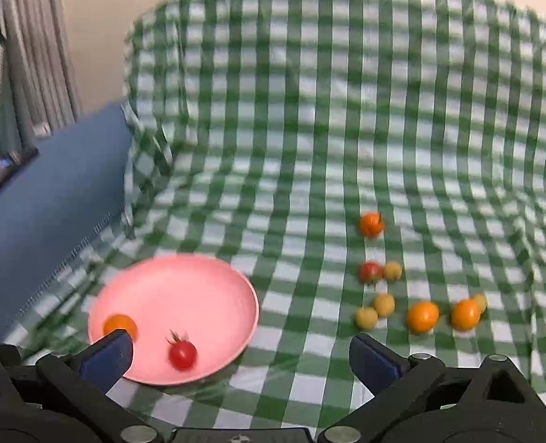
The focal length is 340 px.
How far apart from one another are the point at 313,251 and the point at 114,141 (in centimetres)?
37.1

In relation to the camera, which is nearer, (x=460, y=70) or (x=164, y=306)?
(x=164, y=306)

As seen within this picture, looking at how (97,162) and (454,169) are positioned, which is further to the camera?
(454,169)

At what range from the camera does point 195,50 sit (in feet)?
2.138

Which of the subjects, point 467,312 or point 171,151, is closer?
point 467,312

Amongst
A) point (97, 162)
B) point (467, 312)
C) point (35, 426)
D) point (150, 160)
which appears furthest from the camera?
point (150, 160)

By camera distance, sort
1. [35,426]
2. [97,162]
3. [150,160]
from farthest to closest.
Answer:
[150,160]
[97,162]
[35,426]

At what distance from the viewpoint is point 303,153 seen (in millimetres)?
672

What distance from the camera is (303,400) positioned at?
30.2 cm

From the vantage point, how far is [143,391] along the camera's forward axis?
30.1cm

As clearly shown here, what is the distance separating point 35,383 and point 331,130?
0.657m

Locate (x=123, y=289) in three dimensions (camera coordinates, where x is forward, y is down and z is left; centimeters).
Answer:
(40.1, 8.3, 18.8)

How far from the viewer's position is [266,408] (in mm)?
297

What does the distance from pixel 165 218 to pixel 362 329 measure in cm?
34.4

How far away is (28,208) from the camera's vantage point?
37.6cm

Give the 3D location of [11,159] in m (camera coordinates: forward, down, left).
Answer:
(0.401, -0.104, 0.382)

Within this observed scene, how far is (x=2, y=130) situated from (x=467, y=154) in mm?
1119

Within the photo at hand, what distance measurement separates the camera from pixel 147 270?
429 mm

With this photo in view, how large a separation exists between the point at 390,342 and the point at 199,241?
0.302 meters

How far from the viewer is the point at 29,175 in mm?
390

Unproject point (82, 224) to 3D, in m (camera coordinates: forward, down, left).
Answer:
(0.450, 0.000, 0.275)

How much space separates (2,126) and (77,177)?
0.533m

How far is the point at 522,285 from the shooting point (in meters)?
0.411
